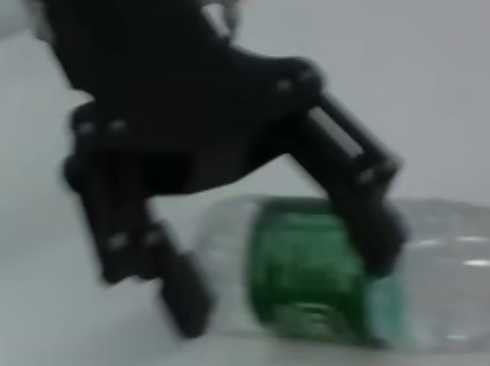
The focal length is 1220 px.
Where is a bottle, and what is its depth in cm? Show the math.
Pixel: (480, 273)
Edge pixels: (419, 350), (421, 201)
Apparent size = √((421 - 419)² + (350 - 201)²) = 149 px
Physical size ≈ 6.1 cm
Depth = focal length · physical size / apparent size = 1220 · 6.1 / 149 = 49.9 cm
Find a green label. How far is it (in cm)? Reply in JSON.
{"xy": [310, 286], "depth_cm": 50.1}
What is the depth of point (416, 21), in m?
0.786
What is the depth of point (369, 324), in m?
0.497
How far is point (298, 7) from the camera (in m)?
0.853
